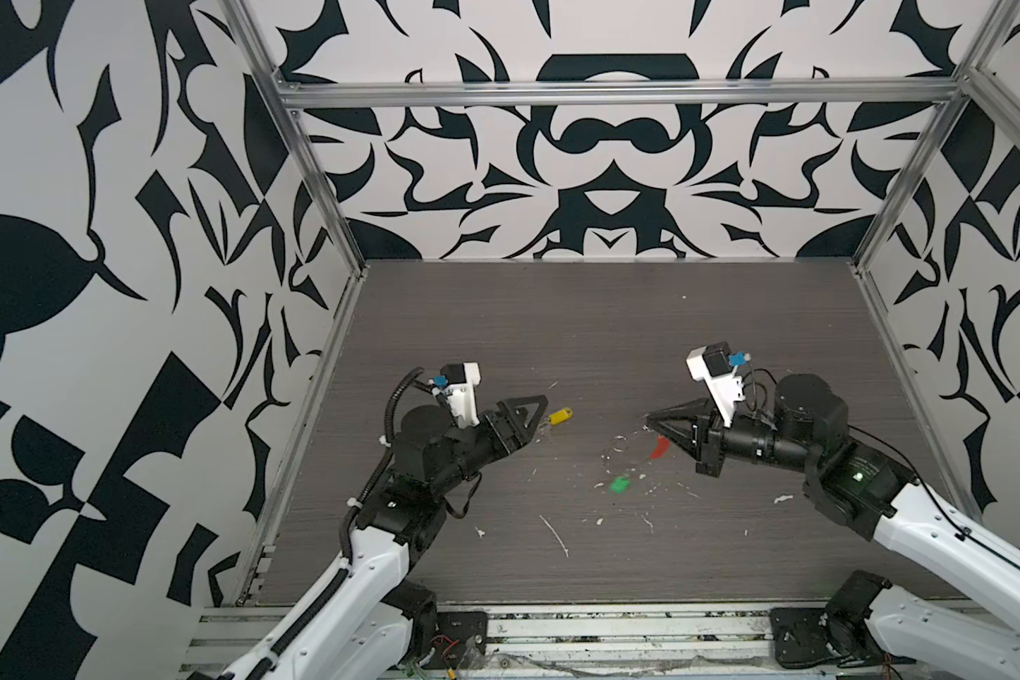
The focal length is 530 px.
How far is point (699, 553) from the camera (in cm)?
83.5
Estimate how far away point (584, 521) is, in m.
0.86
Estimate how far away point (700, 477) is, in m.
0.91
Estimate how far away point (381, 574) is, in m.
0.54
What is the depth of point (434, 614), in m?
0.68
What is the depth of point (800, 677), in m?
0.73
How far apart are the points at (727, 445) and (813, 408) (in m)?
0.12
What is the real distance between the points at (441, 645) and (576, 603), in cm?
19.5
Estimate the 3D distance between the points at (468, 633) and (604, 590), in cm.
20.2
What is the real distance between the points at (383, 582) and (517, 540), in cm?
32.4
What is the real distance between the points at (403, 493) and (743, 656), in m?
0.52
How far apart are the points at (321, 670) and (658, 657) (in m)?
0.45
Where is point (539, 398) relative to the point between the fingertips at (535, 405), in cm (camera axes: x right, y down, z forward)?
1.0, -1.5, -3.6
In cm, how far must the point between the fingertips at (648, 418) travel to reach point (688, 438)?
5.5
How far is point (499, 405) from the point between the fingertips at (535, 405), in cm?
8.9
